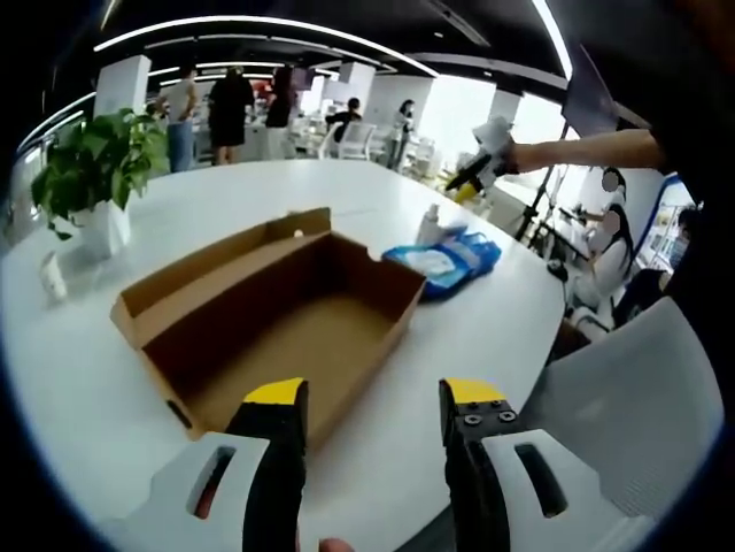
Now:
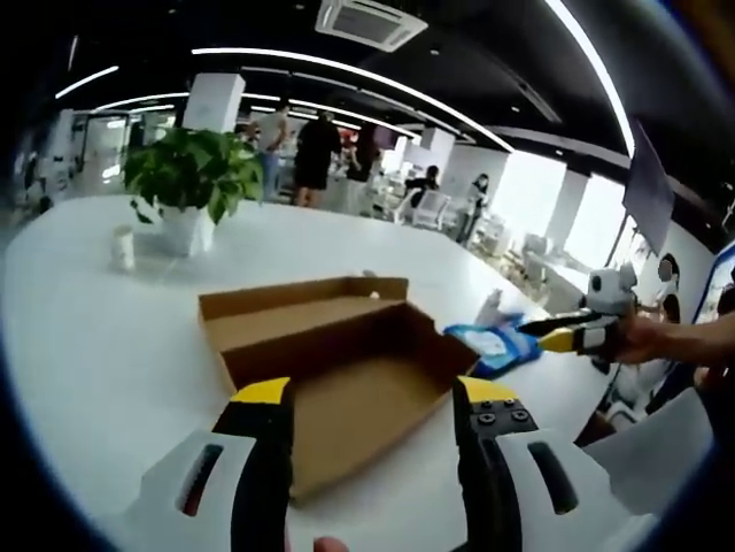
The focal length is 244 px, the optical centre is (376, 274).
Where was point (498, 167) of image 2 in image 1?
[424, 92]
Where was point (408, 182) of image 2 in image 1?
[328, 118]
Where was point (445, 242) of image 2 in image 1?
[374, 169]
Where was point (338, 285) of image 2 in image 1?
[259, 233]
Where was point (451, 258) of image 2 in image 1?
[383, 183]
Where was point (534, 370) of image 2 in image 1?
[489, 284]
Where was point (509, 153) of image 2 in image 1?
[434, 78]
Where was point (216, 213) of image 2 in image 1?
[121, 198]
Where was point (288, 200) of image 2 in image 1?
[209, 165]
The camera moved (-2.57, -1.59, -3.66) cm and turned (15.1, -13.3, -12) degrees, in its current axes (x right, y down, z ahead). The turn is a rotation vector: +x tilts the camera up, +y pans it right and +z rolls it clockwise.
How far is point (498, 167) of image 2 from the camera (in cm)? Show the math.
In image 1: (424, 92)
Lens distortion: too large to triangulate
Depth ≈ 504.3 cm
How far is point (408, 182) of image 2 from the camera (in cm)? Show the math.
In image 1: (328, 118)
Lens distortion: too large to triangulate
Depth ≈ 330.4 cm
